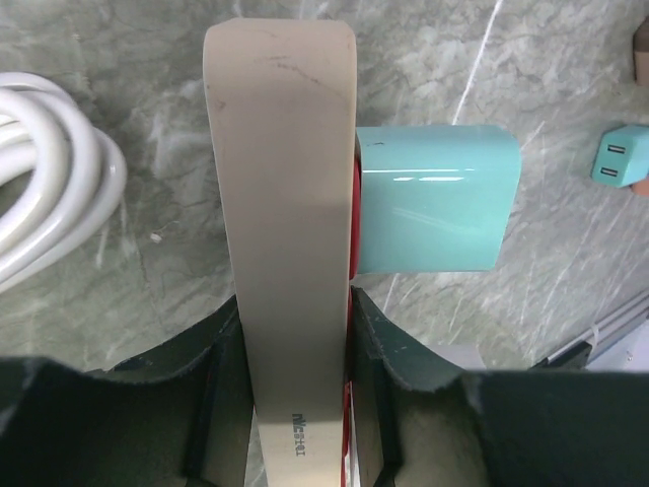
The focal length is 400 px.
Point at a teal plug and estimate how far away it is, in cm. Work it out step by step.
Pixel: (623, 154)
Edges: (620, 128), (620, 187)
Span in the image = 187 − 128 = 59 px
Real span ≈ 4.5 cm
Depth = focal length × real span / span in the image = 400 × 4.5 / 59 = 30.5 cm
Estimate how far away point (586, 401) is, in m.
0.032
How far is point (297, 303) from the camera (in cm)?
10.0
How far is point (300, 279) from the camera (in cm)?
9.6
